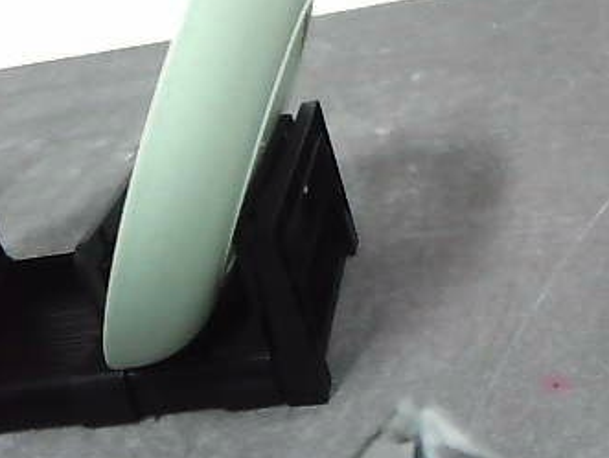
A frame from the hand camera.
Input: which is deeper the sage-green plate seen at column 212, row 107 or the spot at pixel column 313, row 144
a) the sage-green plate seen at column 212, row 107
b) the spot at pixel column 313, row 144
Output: b)
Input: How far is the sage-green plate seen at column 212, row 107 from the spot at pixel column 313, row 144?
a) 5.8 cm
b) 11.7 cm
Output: b)
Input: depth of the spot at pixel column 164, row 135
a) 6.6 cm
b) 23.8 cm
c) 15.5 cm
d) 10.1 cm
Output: b)
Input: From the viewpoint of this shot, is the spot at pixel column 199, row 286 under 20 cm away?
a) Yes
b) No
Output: b)
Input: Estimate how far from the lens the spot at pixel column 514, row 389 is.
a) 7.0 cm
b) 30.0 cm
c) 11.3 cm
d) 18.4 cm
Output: b)
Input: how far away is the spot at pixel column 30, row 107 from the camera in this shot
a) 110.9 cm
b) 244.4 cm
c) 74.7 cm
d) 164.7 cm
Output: c)
